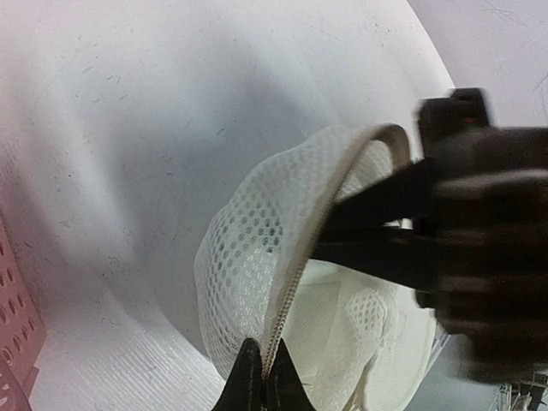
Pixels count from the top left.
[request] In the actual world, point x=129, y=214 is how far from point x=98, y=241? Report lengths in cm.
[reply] 2.6
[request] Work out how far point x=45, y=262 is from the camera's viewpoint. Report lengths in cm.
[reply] 13.9
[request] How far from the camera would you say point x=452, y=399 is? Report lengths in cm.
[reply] 31.3
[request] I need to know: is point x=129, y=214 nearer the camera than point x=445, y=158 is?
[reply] No.
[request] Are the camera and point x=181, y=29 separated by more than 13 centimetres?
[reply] Yes.
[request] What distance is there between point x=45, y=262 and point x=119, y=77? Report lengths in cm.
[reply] 13.0
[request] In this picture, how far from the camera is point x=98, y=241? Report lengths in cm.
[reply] 15.7
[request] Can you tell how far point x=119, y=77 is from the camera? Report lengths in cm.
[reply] 17.0
